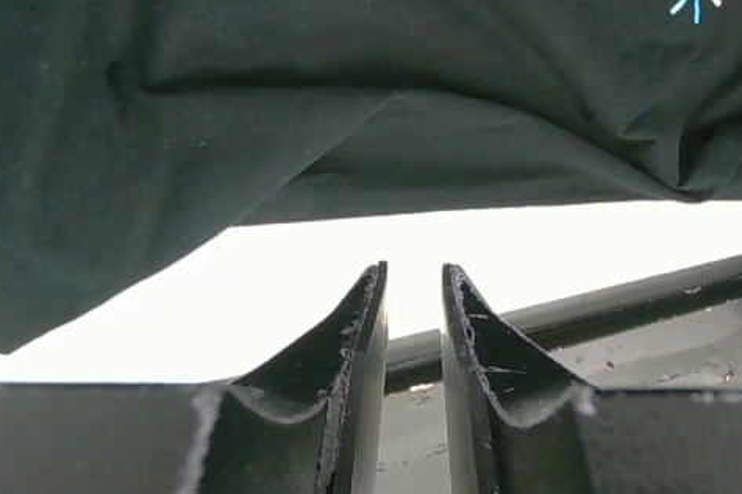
### How far left/right must the TCP travel to sit in line with the t-shirt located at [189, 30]? [millimetres] Just the number. Use signs: + is right.
-92

### How far does the arm still need to advance before the fingertips are even with the t-shirt? [millimetres] Just the number.
133

